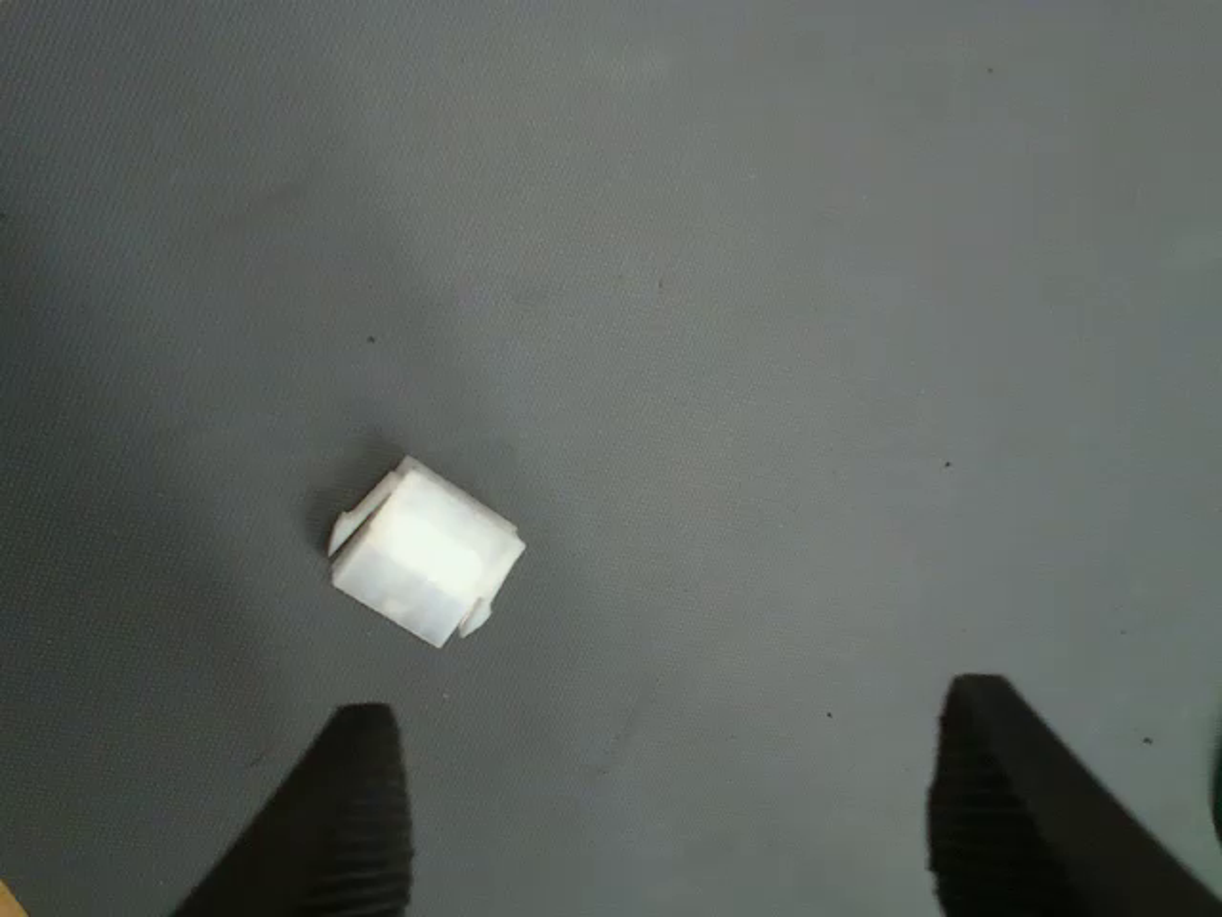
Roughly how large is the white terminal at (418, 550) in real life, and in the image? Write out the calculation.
True span ≈ 2.8 cm
Endpoints: (353, 509), (491, 598)
Span in the image = √((491 − 353)² + (598 − 509)²) = 164 px
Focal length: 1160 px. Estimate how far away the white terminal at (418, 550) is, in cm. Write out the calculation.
Depth = focal length × true span / span in the image = 1160 × 2.8 / 164 = 19.8 cm
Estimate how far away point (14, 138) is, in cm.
17.7
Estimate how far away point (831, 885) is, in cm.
24.8
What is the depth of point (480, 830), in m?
0.22
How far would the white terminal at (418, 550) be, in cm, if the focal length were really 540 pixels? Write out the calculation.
Depth = focal length × true span / span in the image = 540 × 2.8 / 164 = 9.2 cm
